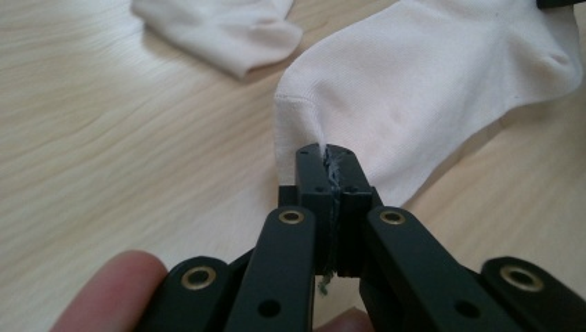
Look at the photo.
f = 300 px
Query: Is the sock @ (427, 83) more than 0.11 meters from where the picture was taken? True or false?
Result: true
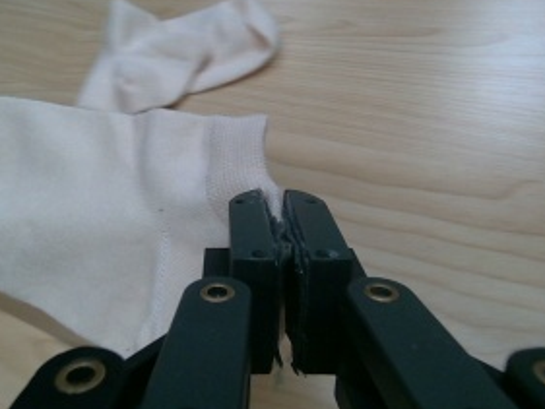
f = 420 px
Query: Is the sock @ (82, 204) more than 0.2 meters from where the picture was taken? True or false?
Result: false
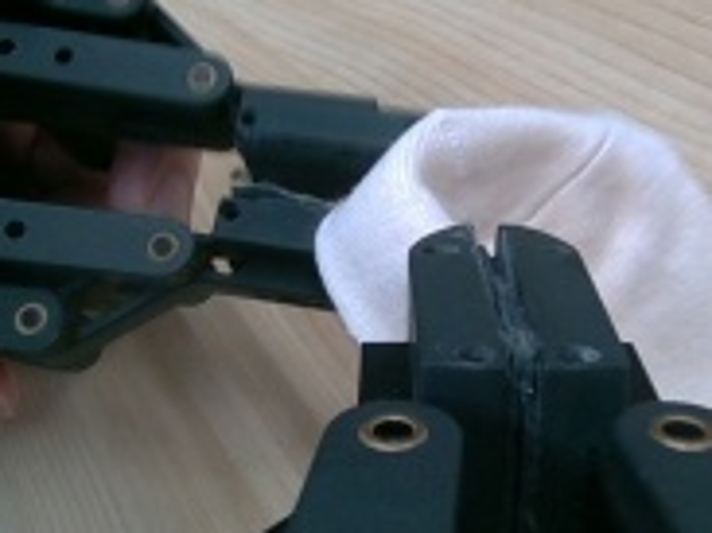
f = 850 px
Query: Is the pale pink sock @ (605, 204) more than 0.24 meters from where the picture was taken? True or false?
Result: false
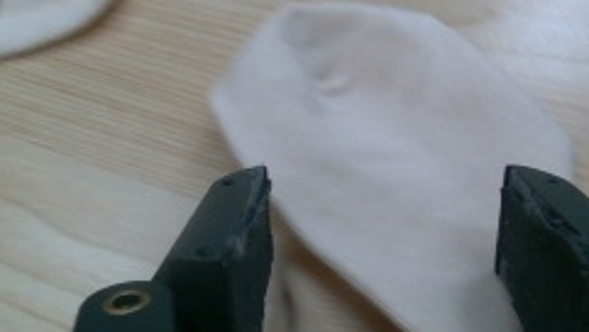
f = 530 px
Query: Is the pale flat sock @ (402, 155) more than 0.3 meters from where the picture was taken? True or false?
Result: false
